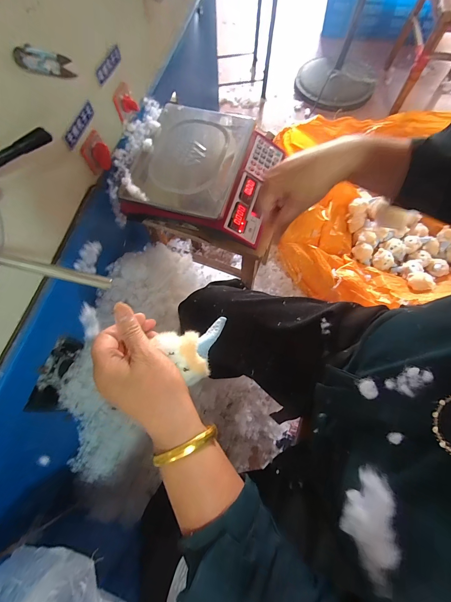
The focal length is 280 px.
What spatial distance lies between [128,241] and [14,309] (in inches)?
13.77

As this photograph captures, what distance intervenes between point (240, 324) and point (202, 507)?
26.3 centimetres

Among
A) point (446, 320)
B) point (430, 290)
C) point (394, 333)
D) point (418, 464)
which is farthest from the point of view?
point (430, 290)

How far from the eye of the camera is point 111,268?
0.637 m

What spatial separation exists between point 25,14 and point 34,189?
0.215 metres

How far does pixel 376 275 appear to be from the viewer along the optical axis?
3.435 ft

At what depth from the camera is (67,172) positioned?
0.493m

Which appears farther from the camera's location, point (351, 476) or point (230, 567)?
point (351, 476)

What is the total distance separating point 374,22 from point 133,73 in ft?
5.710

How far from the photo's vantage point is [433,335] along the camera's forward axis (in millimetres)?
199

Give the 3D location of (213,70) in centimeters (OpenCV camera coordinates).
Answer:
(-5.1, -102.2, 121.6)

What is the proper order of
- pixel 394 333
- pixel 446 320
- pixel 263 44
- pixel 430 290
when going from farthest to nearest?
pixel 263 44, pixel 430 290, pixel 394 333, pixel 446 320

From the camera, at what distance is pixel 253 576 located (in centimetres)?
20.9

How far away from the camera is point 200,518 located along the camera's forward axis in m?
0.220

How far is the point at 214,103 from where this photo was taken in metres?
1.375

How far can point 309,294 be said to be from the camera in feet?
3.354

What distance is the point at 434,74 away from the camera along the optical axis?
1.535m

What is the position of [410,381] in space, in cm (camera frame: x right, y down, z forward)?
(12.6, 5.4, 18.5)

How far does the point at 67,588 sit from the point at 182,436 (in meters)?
0.412

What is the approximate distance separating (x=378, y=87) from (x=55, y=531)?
7.032 ft

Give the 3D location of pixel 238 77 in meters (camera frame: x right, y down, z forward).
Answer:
(0.072, -1.238, 1.523)

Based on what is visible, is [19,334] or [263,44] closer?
[19,334]

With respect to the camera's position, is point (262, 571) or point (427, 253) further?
point (427, 253)
